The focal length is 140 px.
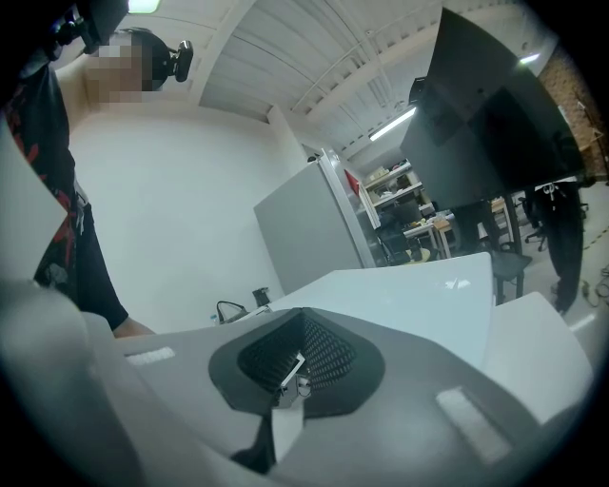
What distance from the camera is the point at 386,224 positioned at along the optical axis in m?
2.00

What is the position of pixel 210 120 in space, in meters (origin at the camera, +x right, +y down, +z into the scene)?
(-0.882, -1.120, 0.975)

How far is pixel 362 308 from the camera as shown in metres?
0.20

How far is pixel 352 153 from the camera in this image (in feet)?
9.62

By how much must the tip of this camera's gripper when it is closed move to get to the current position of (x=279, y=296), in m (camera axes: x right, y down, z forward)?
(-0.161, 0.330, 0.810)

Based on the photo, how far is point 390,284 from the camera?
9.26 inches

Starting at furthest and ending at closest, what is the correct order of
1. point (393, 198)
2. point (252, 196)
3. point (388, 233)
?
point (393, 198) > point (388, 233) > point (252, 196)

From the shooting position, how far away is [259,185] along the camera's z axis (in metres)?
1.12

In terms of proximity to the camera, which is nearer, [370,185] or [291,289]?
[291,289]

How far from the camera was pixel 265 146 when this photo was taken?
133.9cm

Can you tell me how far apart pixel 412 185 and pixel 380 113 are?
1540 millimetres

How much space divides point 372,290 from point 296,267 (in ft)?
1.81

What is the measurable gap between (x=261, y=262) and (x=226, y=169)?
29.60 inches

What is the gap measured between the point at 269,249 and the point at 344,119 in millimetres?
2650

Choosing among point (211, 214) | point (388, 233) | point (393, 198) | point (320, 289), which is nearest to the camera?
point (320, 289)

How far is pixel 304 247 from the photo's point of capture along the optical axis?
0.72 m

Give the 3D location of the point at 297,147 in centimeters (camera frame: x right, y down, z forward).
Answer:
(-7.3, -93.2, 132.3)

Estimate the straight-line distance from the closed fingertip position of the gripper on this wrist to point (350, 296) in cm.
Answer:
19.6

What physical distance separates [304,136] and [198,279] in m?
1.75

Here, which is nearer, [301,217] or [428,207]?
[301,217]

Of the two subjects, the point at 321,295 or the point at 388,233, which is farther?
the point at 388,233

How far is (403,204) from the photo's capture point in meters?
2.20

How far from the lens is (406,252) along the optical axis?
3.748 ft

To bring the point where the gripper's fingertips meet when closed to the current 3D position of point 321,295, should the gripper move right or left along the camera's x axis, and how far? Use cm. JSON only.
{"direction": "right", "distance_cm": 4.7}

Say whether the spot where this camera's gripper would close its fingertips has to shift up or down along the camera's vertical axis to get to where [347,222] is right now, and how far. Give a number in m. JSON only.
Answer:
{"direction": "up", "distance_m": 0.123}

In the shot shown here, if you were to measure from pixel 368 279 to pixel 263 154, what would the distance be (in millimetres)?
1451

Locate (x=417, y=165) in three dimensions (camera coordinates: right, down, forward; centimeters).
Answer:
(98.7, -65.0, 98.5)
